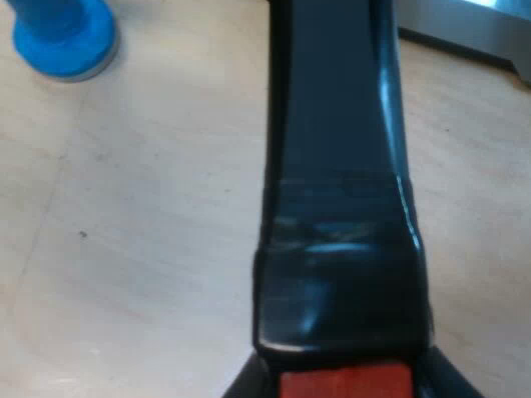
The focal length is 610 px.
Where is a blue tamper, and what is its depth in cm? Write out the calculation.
Position in the image: (62, 33)
Opposite edges: (12, 34), (117, 34)
Apparent size = 117 − 12 = 105 px
Physical size ≈ 5.2 cm
Distance = focal length × physical size / apparent size = 610 × 5.2 / 105 = 30.2 cm
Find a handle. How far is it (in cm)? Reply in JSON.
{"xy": [336, 188], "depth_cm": 9.0}
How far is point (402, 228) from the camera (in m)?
0.089
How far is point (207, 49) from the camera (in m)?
0.323
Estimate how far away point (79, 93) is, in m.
0.317
